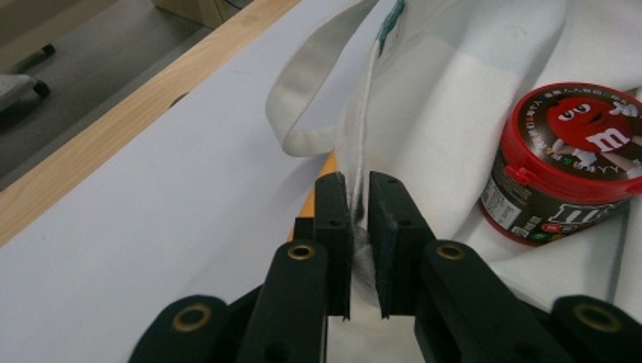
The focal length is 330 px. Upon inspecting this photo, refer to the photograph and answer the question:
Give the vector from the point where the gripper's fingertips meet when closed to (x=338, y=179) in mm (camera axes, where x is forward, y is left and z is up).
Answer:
(2, 4, 8)

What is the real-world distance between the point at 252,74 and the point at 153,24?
5.397 ft

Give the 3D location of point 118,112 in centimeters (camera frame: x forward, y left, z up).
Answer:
(36.6, 22.7, 7.7)

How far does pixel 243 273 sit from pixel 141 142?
0.172 metres

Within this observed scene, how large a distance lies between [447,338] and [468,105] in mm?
154

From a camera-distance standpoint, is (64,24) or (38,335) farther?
(64,24)

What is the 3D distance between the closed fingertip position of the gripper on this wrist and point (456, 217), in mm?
84

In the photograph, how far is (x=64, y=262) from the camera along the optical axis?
9.68 inches

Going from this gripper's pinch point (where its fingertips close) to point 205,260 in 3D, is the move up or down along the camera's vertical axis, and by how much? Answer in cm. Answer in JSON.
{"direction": "down", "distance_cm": 4.8}

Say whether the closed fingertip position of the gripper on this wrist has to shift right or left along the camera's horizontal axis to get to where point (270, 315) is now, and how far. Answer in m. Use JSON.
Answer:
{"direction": "left", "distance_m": 0.018}

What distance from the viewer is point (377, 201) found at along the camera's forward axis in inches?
3.65

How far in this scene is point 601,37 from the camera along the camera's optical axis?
207mm

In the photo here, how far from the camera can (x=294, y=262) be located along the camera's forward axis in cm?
6.9

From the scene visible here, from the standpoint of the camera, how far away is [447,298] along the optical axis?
0.059 metres

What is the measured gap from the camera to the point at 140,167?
0.287 metres

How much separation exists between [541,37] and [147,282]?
310 millimetres

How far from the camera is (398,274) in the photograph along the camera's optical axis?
0.261 ft

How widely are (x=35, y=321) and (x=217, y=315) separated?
0.839 feet

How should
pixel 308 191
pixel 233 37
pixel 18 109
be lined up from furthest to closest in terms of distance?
1. pixel 18 109
2. pixel 233 37
3. pixel 308 191

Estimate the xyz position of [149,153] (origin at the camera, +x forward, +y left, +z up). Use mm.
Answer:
(294, 155, 25)

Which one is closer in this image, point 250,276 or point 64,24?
point 250,276

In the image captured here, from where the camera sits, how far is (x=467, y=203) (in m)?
0.172

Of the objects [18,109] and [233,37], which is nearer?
[233,37]

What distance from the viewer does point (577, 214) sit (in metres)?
0.158

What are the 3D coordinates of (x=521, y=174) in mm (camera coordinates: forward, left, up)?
(157, -96, 3)

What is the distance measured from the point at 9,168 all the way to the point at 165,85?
1.309 m

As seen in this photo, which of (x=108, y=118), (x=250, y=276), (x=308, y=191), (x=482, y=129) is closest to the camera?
(x=482, y=129)
